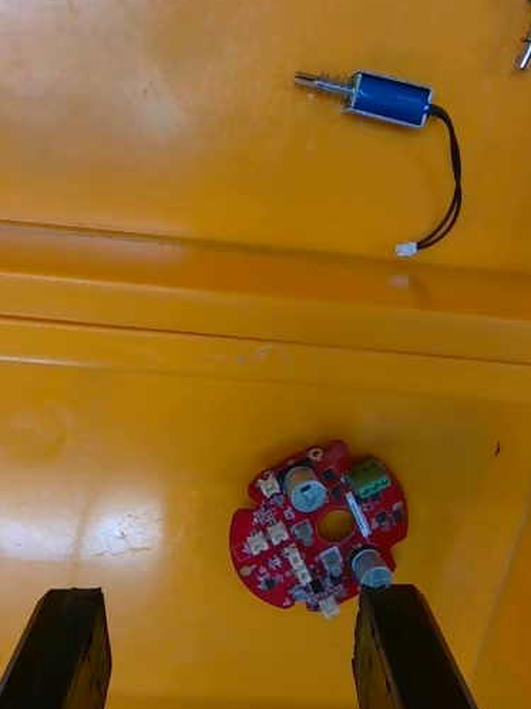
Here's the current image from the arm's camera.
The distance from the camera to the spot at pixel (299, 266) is 223 mm.
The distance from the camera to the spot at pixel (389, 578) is 277 mm.
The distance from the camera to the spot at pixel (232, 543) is 272 mm.
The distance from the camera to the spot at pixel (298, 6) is 207 mm.
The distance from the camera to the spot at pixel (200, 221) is 233 mm.
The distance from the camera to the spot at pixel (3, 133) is 214 mm.
